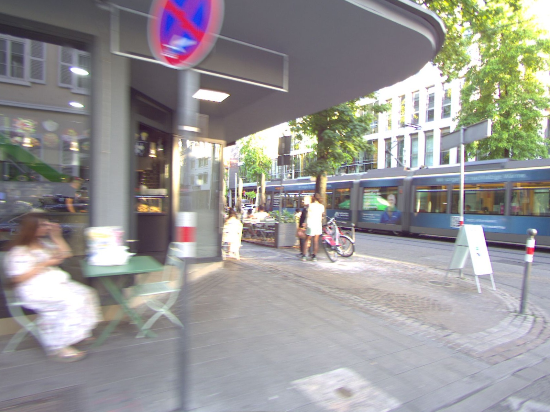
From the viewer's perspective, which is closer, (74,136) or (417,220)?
(74,136)

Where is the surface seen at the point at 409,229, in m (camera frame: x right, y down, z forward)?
(6.67, 1.13, 17.09)

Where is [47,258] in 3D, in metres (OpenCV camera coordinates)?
(-2.18, 0.48, 3.14)

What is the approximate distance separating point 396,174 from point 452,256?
38.2ft

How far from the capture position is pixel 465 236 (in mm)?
6283

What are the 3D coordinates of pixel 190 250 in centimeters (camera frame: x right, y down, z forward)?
(-165, 83, 652)

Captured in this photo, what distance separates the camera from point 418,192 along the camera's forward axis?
16.6 metres

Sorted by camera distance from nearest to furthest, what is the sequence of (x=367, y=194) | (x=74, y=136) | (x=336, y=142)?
1. (x=336, y=142)
2. (x=74, y=136)
3. (x=367, y=194)

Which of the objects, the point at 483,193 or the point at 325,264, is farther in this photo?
the point at 483,193

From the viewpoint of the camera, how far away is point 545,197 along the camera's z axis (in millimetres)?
4823

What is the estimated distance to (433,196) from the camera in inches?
730

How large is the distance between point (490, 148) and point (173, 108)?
21.9 metres

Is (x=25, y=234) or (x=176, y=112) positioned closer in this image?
(x=176, y=112)

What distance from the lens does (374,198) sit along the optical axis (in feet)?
61.7

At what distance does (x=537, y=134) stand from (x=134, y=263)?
22154 mm

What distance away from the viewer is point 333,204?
21403mm

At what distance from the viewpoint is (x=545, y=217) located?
12.4 m

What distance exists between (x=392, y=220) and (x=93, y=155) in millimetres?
16317

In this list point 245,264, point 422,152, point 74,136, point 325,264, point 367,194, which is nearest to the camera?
point 245,264

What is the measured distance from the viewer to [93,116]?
143 inches

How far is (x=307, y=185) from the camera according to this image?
23.7 metres

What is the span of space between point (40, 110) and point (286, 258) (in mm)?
11371

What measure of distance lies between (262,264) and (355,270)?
2.05 meters
